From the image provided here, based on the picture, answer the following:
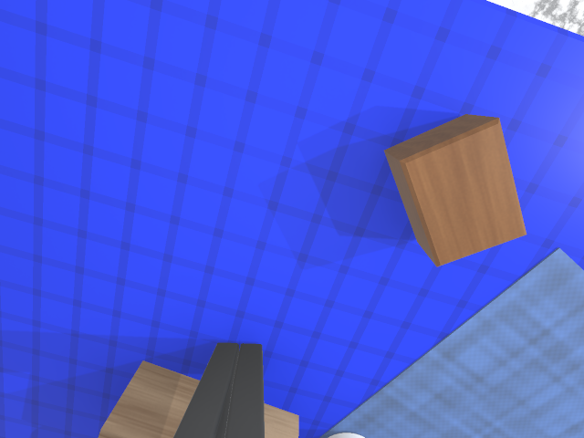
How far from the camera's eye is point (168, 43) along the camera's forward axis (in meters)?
0.09

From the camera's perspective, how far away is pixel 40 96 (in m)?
0.10

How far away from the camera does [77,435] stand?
0.16 m

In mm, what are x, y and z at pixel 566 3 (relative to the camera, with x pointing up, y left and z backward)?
(473, -601, -700)

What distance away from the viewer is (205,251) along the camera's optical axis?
0.12 m

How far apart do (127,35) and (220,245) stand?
7.1 centimetres

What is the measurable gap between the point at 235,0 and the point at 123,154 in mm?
59

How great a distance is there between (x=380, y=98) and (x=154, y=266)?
0.10 meters

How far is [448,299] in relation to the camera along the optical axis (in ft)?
0.40

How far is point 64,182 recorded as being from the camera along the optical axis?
110 millimetres

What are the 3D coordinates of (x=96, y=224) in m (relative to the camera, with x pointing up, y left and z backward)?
(-0.002, 0.071, -0.115)

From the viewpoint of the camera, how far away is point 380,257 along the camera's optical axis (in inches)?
4.56

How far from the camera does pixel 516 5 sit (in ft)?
2.31
